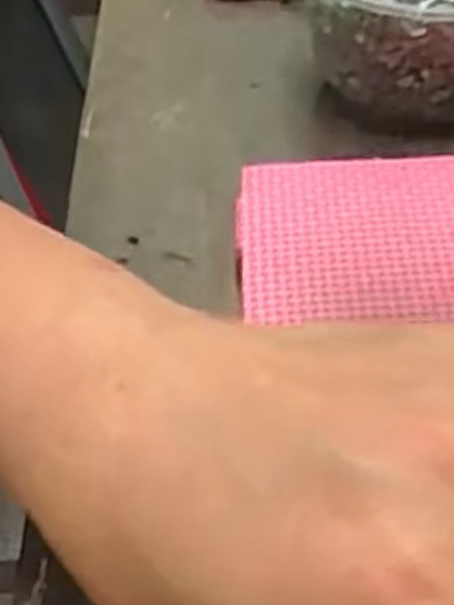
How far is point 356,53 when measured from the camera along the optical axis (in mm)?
384

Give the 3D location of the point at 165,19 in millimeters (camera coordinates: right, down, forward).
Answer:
(-28, -127, 480)

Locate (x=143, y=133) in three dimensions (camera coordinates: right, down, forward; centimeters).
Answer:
(-3.3, -6.5, 41.2)

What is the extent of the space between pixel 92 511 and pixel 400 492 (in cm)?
5.6

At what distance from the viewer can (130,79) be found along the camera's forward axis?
0.443 m

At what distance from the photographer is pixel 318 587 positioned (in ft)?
0.518

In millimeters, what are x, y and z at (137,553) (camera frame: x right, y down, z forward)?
(-15, 43, 176)

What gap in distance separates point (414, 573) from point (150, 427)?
0.054 metres

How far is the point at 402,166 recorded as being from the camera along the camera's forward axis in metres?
0.365

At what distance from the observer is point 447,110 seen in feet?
1.268

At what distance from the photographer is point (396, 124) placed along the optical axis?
1.302ft

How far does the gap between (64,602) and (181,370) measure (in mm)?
105

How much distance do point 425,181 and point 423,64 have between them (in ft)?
0.134

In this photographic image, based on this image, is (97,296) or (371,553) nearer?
(371,553)

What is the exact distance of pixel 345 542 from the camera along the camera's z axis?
0.160 metres

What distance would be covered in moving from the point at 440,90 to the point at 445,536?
24.8 cm

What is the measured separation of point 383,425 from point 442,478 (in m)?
0.014

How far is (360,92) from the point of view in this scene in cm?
39.5

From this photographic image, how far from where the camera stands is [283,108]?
0.415 m
